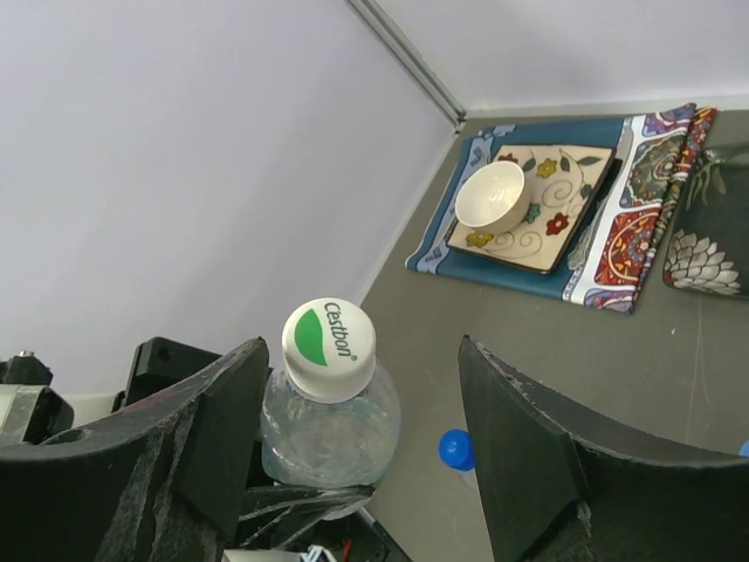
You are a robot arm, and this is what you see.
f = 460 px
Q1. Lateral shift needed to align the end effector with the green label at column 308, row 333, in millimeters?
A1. left 20 millimeters

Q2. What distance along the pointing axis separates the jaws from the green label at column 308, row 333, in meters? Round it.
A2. 0.01 meters

